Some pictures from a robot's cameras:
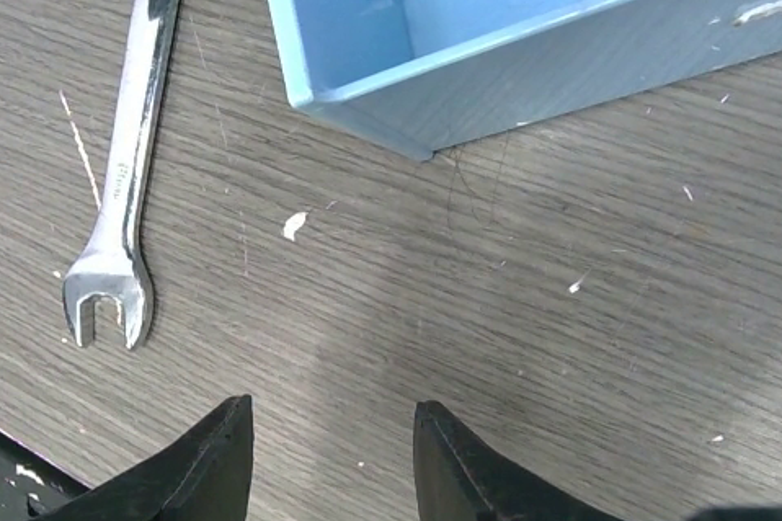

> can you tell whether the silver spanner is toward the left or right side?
Left.
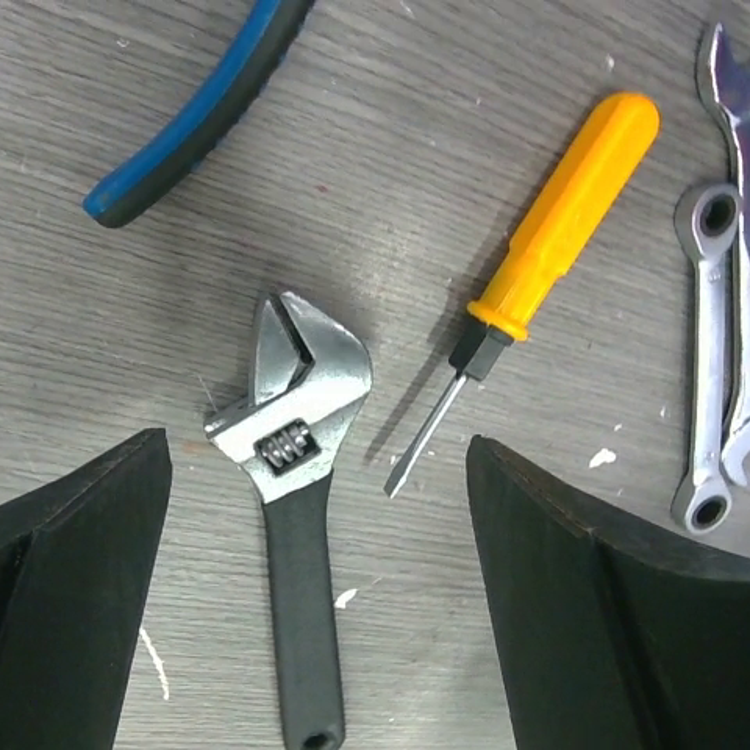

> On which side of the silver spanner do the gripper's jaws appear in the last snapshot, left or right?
Left.
